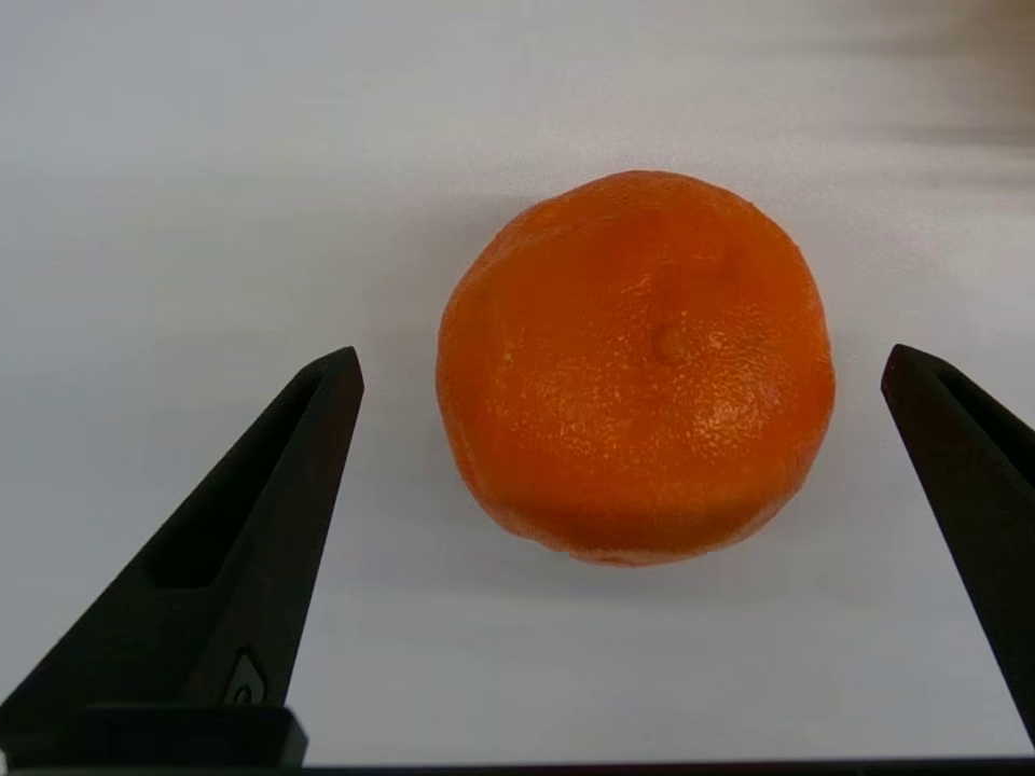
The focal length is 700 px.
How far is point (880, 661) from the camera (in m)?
0.193
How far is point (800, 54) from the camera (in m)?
0.161
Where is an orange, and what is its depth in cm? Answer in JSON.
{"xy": [634, 364], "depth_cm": 10.6}
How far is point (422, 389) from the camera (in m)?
0.185
